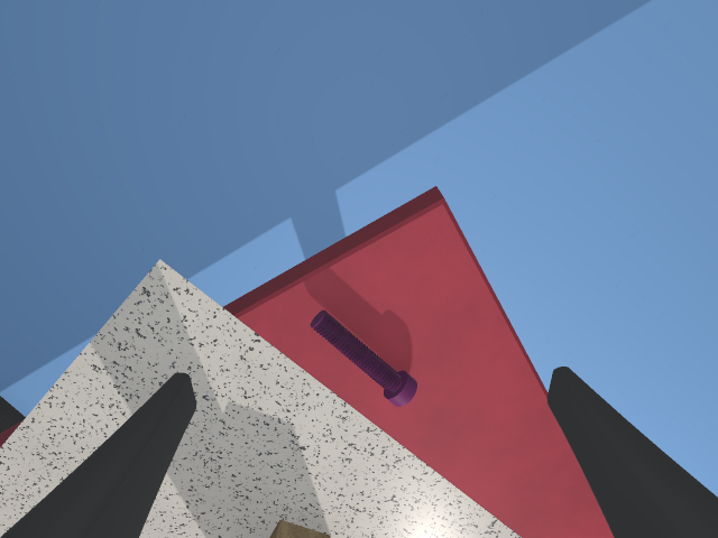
Question: need distance the bolt seen at [367, 360] to the spot at pixel [692, 42]
Answer in meters.
Answer: 0.86 m

Question: Going by depth from the camera, is the bolt seen at [367, 360] the nearer one relative to the spot at pixel [674, 187]?
Answer: Yes

Question: Need depth of the spot at pixel [692, 42] from the camera. Answer in meters.
Answer: 0.71 m

Question: Estimate the distance that separates the spot at pixel [263, 295] and the spot at pixel [674, 187]. Answer in meters.
Answer: 0.90 m

Question: Less than 0.3 m between the lens and the spot at pixel [346, 73]?
Answer: No

